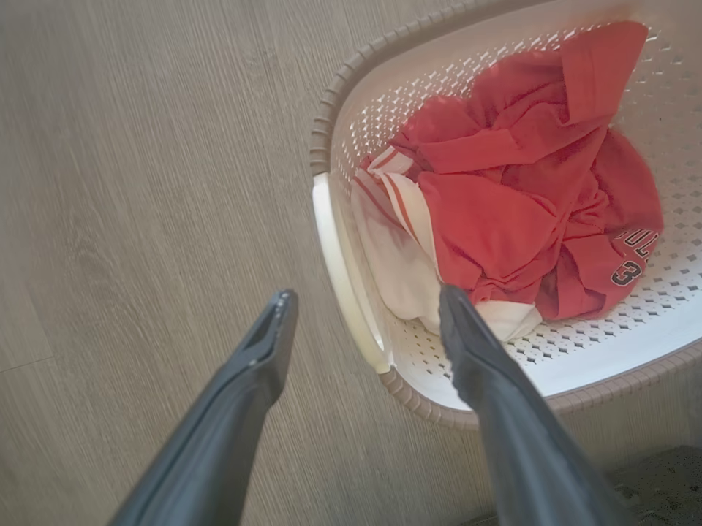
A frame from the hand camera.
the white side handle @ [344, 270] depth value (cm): 19.3
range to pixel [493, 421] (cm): 6.8
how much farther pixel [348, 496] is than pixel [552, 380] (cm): 15.8
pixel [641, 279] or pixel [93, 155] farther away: pixel [93, 155]
